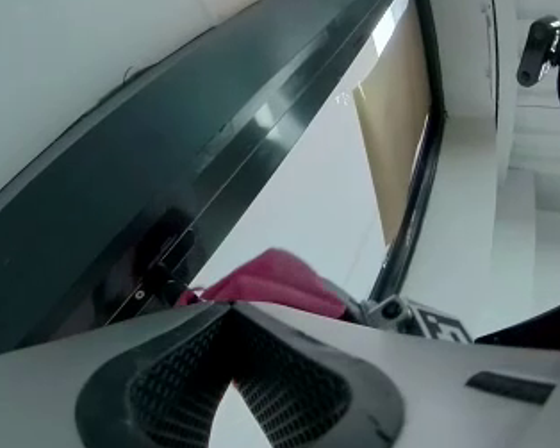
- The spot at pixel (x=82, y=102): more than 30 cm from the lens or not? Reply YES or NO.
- NO
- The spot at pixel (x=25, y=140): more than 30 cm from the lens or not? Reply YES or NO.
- NO
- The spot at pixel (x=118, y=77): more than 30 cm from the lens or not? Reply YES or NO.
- NO
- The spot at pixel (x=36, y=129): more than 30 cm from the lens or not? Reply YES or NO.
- NO
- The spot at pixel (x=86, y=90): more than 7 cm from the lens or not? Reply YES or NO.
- YES
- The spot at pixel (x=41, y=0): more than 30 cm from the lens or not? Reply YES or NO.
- NO
